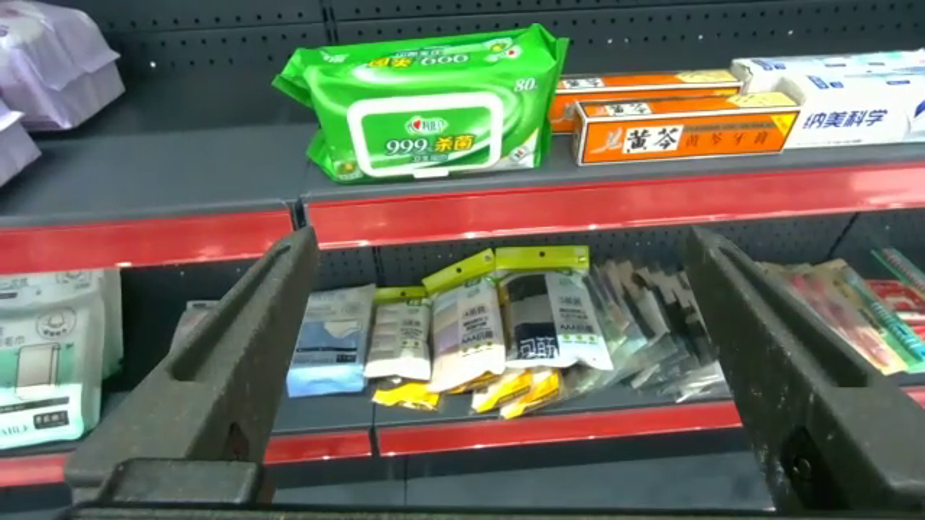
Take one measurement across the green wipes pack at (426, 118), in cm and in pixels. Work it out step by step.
Actual span ≈ 10.7 cm
Opposite edges: (418, 39), (432, 177)
Span in pixels = √((432 - 418)² + (177 - 39)²) = 139 px
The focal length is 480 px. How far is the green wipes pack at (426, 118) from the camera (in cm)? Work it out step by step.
Depth = focal length · actual span / span in pixels = 480 · 10.7 / 139 = 36.9 cm
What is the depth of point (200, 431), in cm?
7.4
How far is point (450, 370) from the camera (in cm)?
70.4
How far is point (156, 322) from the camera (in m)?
0.829
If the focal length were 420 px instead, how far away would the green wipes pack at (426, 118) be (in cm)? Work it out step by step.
Depth = focal length · actual span / span in pixels = 420 · 10.7 / 139 = 32.3 cm
